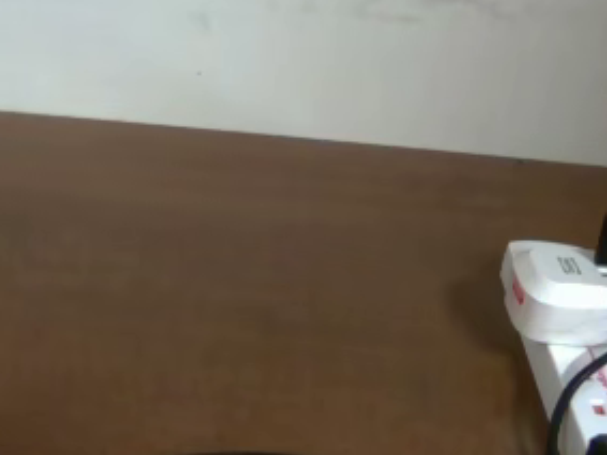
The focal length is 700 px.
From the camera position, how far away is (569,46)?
1.914 ft

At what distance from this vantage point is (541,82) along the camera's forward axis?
0.600 metres

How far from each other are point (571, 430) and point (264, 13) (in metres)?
0.398

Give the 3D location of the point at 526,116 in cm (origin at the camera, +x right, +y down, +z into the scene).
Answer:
(19.2, -9.6, 61.6)

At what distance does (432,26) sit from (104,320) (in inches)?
14.31

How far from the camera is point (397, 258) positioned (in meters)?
0.470

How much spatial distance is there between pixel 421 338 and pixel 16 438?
219 millimetres

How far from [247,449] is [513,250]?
181mm

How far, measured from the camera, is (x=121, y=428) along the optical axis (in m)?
0.319

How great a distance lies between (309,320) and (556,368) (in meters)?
0.131

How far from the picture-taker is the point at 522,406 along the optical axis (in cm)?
36.1

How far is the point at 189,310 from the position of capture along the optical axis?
0.400 metres

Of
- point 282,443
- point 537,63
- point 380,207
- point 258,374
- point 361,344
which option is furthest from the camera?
point 537,63

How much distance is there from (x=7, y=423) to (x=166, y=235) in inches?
7.16

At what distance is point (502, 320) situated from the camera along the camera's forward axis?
0.422 meters

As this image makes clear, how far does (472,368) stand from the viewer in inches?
15.07

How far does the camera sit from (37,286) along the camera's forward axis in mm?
403

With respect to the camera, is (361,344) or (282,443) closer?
(282,443)

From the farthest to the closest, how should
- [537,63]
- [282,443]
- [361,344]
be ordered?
[537,63] > [361,344] > [282,443]

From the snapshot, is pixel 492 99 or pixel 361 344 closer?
pixel 361 344

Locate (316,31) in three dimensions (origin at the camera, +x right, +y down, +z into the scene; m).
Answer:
(0.010, -0.164, 0.581)

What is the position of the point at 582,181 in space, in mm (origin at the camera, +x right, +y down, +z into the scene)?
(233, -39, 604)
